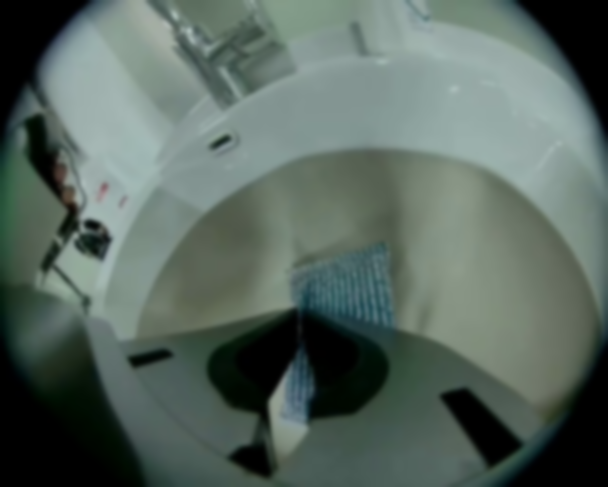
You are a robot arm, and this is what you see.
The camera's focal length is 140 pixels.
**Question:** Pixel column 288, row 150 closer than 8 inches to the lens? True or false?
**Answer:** True.

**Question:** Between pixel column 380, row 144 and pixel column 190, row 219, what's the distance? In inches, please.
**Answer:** 13.6

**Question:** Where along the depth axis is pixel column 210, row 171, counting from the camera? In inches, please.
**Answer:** 6.3

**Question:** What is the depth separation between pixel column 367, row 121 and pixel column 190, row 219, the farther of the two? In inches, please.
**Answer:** 7.4

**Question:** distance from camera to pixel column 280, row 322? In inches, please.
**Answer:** 3.4

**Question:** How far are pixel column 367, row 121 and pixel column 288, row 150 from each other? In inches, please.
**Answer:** 2.5

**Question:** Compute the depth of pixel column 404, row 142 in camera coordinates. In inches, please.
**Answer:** 2.7

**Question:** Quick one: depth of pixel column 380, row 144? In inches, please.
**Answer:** 3.1

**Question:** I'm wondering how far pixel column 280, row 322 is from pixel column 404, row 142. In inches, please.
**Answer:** 5.6

